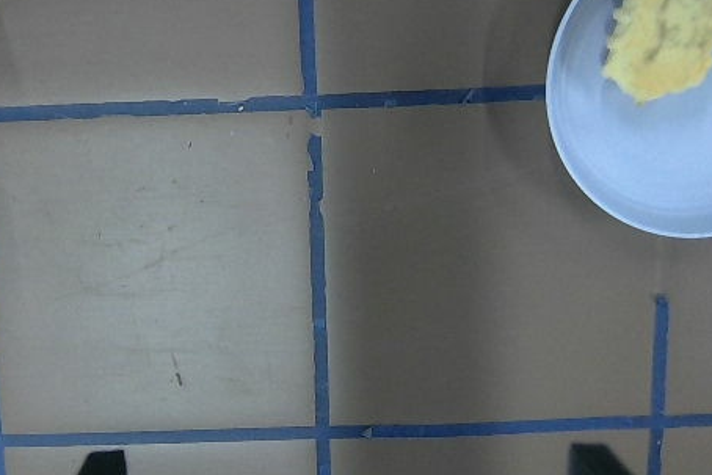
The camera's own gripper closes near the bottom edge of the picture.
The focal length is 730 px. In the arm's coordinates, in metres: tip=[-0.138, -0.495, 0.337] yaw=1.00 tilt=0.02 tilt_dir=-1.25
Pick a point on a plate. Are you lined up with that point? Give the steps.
Plate: pixel (686, 163)
Where the gripper would land: (312, 223)
Gap right in the picture ≈ 0.252 m
Gap up in the picture ≈ 0.037 m
Picture right, in the arm's axes = (cos(yaw), sin(yaw)) = (cos(1.00), sin(1.00)) = (0.540, 0.841)
Picture up, in the arm's axes = (-sin(yaw), cos(yaw)) = (-0.841, 0.540)
Move = gap right · picture right + gap up · picture up = 0.252 · (0.540, 0.841) + 0.037 · (-0.841, 0.540) = (0.105, 0.232) m
New position = tip + move = (-0.138, -0.495) + (0.105, 0.232) = (-0.033, -0.263) m
Distance to move = √(0.105² + 0.232²) = 0.255 m
Lined up (within 0.02 m)? 0.255 ≥ 0.02, so no
